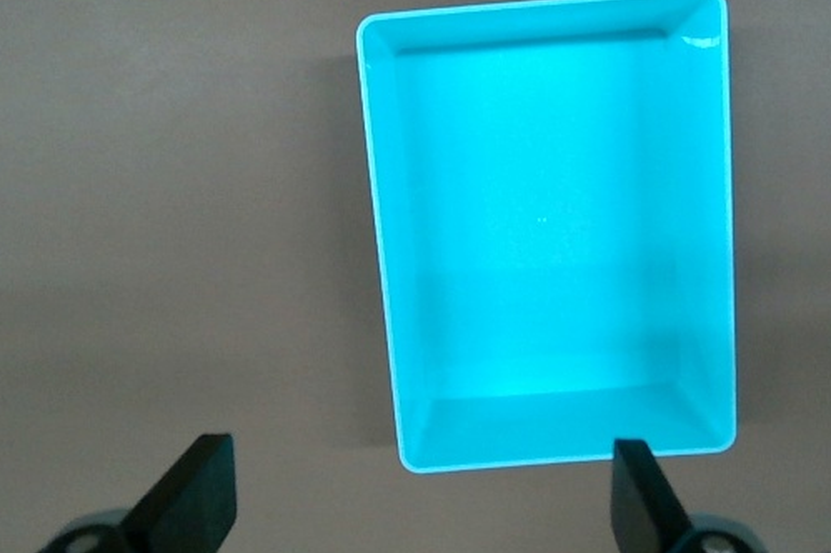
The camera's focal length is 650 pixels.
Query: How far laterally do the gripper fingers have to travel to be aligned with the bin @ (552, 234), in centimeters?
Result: Something like 7.4 cm right.
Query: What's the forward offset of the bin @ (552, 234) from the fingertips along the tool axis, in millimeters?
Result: The bin @ (552, 234) is 325 mm ahead.
